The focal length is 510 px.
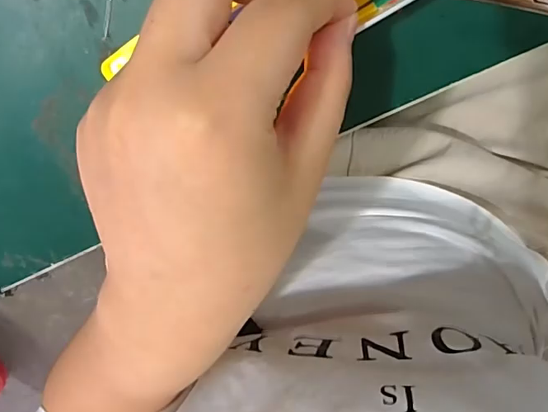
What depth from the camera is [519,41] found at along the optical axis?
0.637 feet

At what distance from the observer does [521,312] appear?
327 mm

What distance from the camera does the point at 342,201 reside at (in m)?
0.342

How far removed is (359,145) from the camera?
0.381 m

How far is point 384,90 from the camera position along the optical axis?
0.207 meters

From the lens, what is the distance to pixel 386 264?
0.312 m

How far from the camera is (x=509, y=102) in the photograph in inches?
14.88

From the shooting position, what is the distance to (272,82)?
0.396 ft
